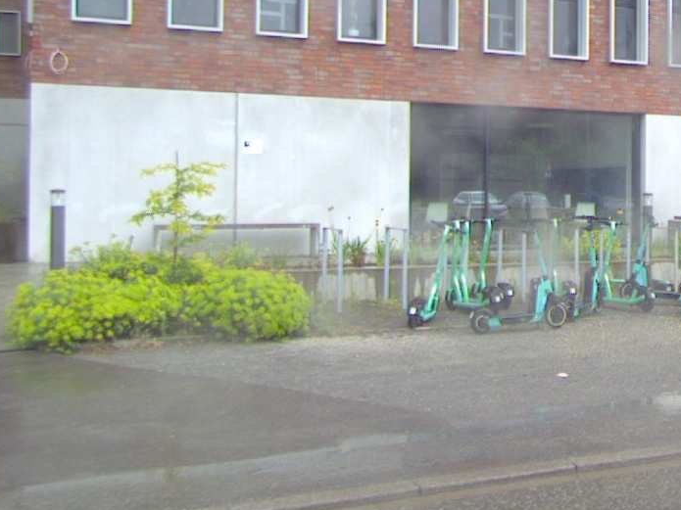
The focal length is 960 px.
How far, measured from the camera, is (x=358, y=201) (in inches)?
668

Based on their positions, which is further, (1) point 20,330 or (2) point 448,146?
(2) point 448,146

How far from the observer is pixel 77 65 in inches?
619

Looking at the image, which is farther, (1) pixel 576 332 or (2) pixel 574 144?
(2) pixel 574 144

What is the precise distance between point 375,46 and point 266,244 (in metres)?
4.58

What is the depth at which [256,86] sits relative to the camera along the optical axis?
53.7 ft

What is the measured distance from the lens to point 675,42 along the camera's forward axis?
19.0m

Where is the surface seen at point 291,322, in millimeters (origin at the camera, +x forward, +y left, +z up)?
(10442, 459, -665)

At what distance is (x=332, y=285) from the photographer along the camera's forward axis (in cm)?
1253

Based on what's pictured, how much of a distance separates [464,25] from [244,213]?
5.09 m

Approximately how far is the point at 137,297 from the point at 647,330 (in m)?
5.13

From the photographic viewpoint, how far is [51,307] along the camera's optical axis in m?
9.74

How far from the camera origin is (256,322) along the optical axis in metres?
10.2

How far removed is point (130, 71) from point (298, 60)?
8.51 ft

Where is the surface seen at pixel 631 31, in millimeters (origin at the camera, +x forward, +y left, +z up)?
(18416, -5760, 4285)

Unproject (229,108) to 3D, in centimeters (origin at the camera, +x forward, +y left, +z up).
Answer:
(1631, 173, 230)

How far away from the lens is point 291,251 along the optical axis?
1670 cm

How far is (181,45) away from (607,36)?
7.81 m

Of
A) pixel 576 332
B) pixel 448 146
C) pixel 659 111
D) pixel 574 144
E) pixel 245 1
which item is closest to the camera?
pixel 576 332

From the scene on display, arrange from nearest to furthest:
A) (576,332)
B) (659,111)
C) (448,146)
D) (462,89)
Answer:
(576,332), (462,89), (659,111), (448,146)

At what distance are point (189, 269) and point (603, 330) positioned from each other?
191 inches

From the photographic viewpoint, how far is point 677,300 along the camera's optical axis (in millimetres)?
11634

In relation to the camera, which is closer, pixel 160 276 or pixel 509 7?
pixel 160 276
